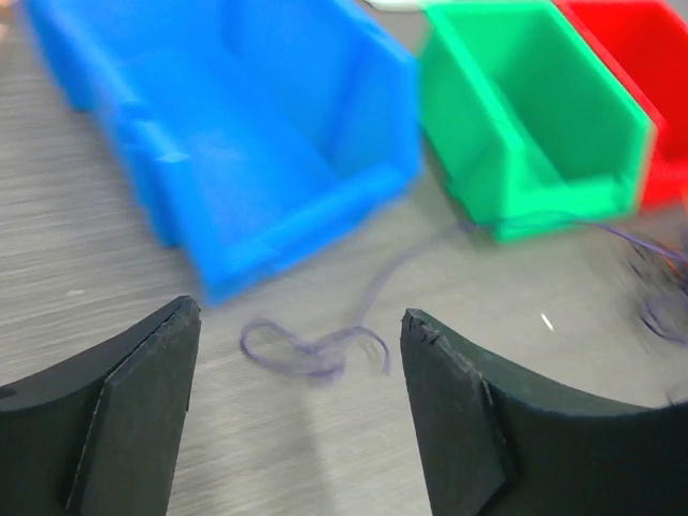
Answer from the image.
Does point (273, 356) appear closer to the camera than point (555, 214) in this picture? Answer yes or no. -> yes
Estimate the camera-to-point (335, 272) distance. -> approximately 12.1 in
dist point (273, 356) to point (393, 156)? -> approximately 5.6 in
